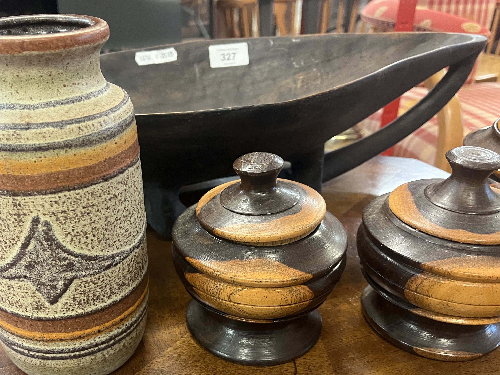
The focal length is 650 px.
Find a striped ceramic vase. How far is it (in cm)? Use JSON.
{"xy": [52, 196], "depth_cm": 42.5}
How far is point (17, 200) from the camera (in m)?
0.424
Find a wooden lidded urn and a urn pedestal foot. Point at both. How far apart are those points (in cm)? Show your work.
Wooden lidded urn: pixel (257, 263), depth ≈ 46.6 cm
Urn pedestal foot: pixel (429, 332), depth ≈ 52.8 cm
Offset across the image ≈ 15.9 cm
Depth offset = 52.8 - 46.6 = 6.2 cm
Distance = √(offset across the image² + depth offset²) = √(15.9² + 6.2²) = 17.1 cm
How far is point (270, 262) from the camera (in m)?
0.466
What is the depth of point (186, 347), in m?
0.558
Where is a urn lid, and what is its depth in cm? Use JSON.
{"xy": [260, 205], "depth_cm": 48.8}
